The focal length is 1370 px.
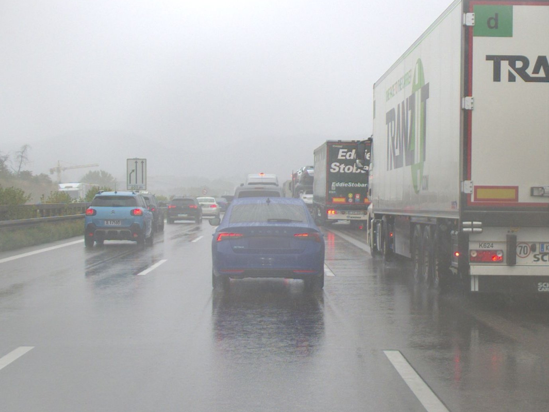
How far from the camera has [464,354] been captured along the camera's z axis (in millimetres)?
16866

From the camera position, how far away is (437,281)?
1710cm

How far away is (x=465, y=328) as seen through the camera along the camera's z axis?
665 inches

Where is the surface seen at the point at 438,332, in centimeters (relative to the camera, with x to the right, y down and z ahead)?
(203, 155, 1692)

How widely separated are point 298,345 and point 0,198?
61.2 feet

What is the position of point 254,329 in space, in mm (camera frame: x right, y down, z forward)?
(-295, 1816, 20295)

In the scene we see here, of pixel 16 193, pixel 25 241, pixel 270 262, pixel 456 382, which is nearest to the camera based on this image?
pixel 456 382

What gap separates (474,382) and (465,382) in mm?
138

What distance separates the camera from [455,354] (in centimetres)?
1691

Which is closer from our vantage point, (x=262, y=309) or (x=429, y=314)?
(x=429, y=314)

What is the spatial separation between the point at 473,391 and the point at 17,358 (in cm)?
664

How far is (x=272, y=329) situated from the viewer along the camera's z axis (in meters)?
20.3

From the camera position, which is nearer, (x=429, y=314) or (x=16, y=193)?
(x=429, y=314)

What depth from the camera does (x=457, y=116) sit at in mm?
17026

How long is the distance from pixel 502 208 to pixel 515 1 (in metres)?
2.55

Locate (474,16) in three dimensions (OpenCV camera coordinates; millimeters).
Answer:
(2487, -2336, 17017)

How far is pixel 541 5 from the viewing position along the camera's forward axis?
16.9 m

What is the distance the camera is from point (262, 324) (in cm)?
2023

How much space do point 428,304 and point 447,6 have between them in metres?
3.67

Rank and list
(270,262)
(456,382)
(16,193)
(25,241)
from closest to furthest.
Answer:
(456,382) < (270,262) < (25,241) < (16,193)

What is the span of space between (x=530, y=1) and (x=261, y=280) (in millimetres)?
5962

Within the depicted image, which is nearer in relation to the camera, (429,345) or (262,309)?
(429,345)

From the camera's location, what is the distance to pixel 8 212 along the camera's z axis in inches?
1507
